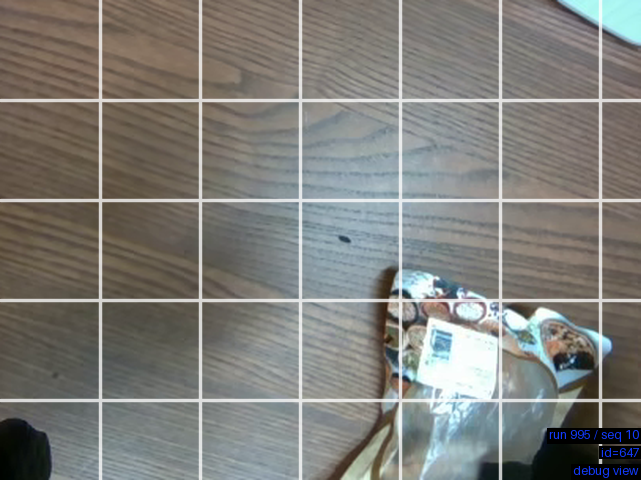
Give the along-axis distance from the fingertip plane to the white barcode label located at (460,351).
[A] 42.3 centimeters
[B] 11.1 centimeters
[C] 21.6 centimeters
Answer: C
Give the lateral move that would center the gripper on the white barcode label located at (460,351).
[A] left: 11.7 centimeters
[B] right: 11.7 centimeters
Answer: B
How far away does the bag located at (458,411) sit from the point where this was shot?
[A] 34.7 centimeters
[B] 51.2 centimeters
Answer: A
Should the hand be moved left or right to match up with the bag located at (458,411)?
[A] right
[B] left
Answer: A
